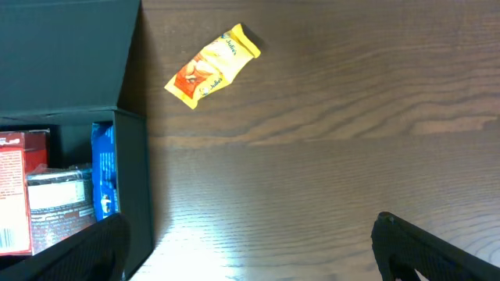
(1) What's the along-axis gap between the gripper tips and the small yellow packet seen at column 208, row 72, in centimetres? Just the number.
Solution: 25.5
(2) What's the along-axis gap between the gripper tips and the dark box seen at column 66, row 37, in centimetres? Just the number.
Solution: 26.5
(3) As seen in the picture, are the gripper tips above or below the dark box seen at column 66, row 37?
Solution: below
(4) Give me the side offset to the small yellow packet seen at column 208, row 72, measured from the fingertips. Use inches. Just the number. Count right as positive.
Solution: -2.0
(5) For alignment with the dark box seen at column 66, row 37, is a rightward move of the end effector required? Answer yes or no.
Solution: no
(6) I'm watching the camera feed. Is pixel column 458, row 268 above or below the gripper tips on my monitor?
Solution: below
